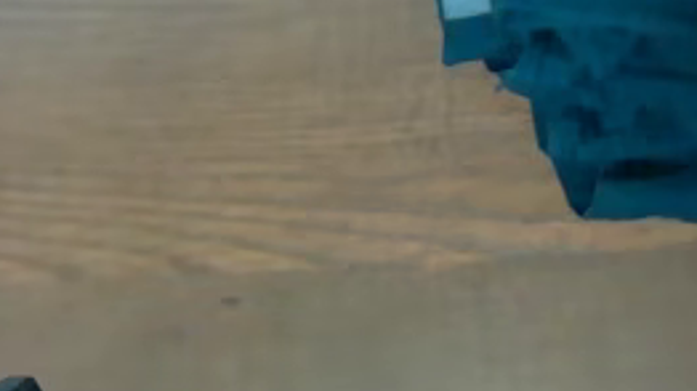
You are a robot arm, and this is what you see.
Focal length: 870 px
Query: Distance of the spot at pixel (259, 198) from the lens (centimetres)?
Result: 55.8 centimetres
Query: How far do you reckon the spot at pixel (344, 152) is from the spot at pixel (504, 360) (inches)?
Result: 6.5 inches
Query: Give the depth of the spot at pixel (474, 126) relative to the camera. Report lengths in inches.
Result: 20.4 inches
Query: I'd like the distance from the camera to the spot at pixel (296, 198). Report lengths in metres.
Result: 0.548 metres
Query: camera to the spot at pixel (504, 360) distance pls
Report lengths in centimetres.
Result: 46.8 centimetres
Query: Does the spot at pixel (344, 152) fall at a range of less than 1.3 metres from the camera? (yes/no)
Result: yes
